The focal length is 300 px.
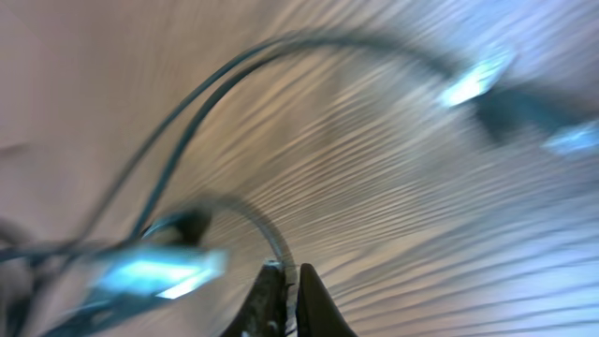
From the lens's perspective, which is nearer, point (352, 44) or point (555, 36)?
point (555, 36)

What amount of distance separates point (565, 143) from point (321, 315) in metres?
0.136

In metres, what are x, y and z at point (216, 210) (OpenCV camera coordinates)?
(-0.081, 0.044, 0.308)

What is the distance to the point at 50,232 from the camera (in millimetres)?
826

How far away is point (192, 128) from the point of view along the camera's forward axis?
0.291 m

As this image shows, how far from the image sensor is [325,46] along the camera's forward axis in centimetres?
18.4

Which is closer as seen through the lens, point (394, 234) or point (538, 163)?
point (538, 163)

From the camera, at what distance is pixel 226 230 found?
308 millimetres

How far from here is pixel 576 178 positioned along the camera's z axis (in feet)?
0.433

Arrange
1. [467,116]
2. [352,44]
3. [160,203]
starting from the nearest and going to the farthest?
[467,116] → [352,44] → [160,203]

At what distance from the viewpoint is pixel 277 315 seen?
0.209 ft

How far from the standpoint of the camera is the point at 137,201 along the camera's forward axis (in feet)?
1.384

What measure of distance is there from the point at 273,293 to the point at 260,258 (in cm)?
22.6

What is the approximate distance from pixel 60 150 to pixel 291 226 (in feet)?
1.808

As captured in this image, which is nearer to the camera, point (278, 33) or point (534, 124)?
point (534, 124)

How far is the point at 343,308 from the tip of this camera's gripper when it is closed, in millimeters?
171

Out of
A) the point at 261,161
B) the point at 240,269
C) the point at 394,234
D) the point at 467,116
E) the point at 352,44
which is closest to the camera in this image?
the point at 467,116

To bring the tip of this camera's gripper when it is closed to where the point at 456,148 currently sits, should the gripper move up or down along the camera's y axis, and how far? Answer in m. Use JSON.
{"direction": "up", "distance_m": 0.044}

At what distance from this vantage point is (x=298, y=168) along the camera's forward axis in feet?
0.744

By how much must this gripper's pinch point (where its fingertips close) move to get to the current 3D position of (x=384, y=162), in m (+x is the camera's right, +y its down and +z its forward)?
(0.053, -0.037, 0.089)

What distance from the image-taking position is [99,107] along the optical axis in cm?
40.5

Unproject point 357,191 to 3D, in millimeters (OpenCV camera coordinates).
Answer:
(40, 16, 201)

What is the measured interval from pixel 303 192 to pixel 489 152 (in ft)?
0.406

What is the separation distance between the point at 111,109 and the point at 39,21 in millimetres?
206

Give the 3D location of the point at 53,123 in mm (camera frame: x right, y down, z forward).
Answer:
(-439, -79, 543)

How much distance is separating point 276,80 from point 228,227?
16.1 centimetres

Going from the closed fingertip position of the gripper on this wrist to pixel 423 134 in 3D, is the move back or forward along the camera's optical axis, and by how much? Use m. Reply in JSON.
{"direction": "forward", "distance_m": 0.070}
